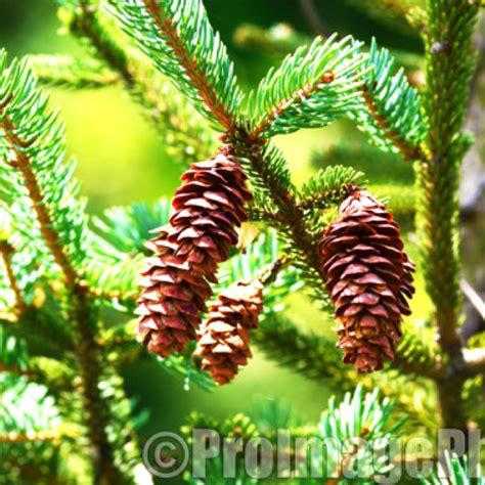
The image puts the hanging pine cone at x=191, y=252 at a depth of 307 mm.
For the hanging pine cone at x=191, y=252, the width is 17 mm.
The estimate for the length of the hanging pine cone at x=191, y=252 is 53 mm.
